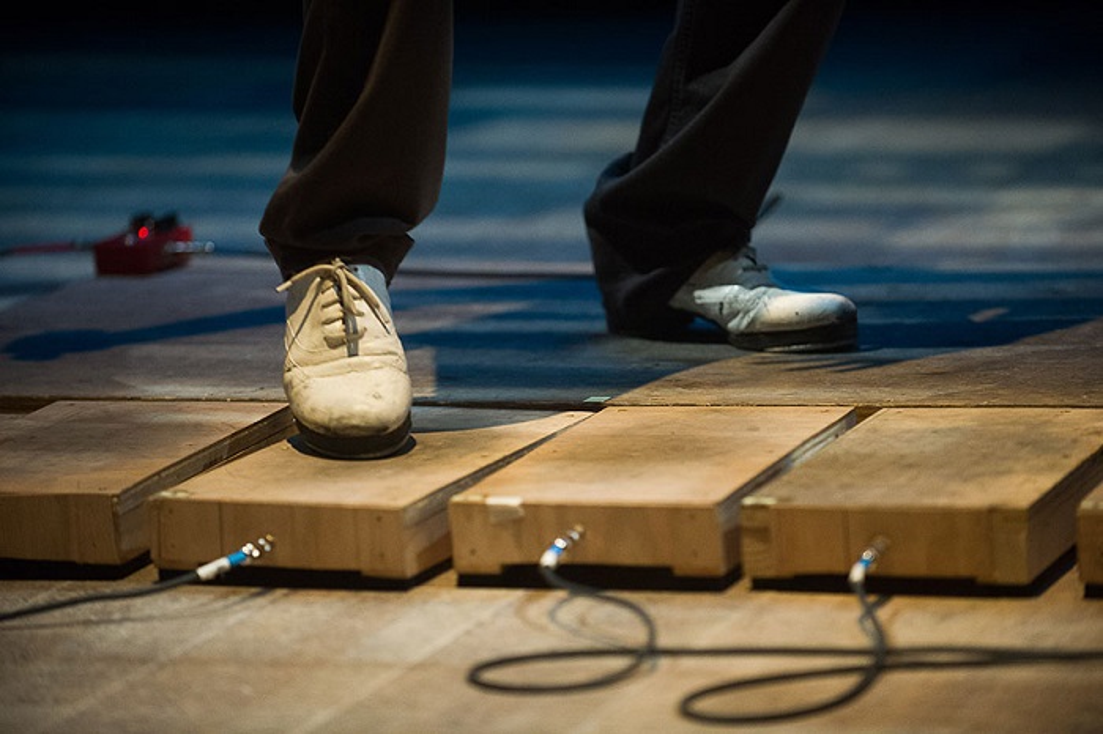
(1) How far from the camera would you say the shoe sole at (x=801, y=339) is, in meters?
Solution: It's roughly 2.699 m from the lens.
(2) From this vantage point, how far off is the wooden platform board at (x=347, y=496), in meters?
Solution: Somewhere near 2.136 m.
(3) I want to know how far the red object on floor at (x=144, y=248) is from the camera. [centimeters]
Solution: It's roughly 350.6 cm from the lens.
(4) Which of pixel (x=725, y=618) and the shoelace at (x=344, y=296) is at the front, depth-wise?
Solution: Should be pixel (x=725, y=618).
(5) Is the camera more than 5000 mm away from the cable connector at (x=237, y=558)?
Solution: no
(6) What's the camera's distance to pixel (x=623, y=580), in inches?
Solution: Pixel (x=623, y=580) sits about 82.9 in away.
